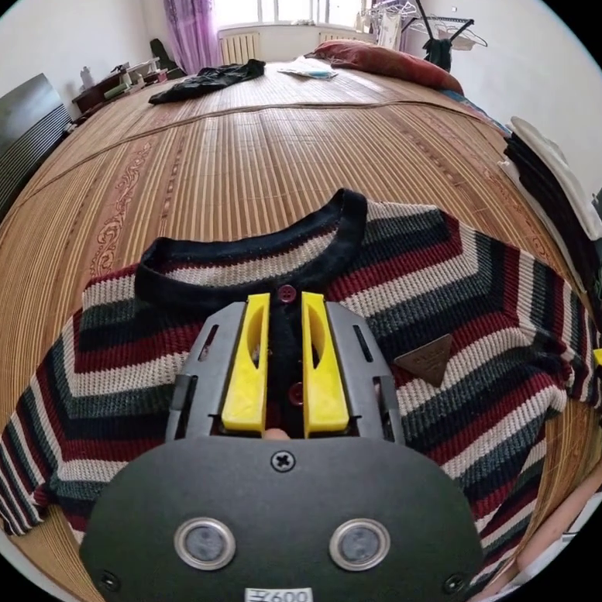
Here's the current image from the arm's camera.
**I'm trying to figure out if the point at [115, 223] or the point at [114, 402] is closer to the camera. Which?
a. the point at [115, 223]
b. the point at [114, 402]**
b

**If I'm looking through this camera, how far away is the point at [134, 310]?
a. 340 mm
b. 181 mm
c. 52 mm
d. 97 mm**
b

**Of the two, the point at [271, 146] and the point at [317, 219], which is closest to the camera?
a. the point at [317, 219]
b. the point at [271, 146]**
a

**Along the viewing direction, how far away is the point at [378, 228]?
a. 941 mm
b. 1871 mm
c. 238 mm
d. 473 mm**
c

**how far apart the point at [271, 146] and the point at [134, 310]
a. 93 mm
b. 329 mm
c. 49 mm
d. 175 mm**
b

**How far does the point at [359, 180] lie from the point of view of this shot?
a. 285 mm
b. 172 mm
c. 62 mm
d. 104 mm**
a

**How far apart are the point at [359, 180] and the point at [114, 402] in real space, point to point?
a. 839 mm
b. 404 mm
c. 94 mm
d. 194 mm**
b

